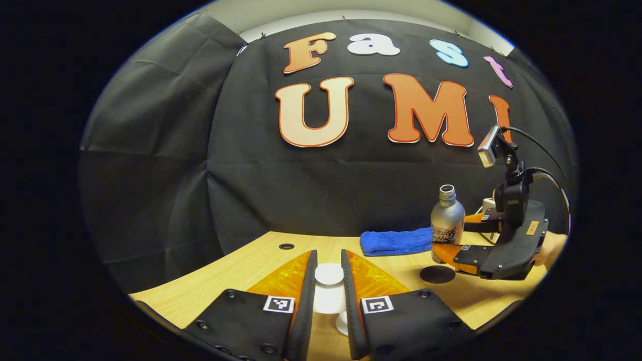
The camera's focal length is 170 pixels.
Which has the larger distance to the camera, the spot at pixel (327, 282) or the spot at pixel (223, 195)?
spot at pixel (223, 195)
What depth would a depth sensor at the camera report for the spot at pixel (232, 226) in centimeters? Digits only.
69.1
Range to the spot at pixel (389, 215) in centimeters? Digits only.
58.9
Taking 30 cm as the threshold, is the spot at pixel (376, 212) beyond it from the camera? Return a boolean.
true
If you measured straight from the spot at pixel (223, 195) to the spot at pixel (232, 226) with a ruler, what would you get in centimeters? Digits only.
17.1
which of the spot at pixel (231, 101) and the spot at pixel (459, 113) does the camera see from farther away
spot at pixel (231, 101)
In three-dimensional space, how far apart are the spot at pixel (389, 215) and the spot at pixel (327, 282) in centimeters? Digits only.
56.3
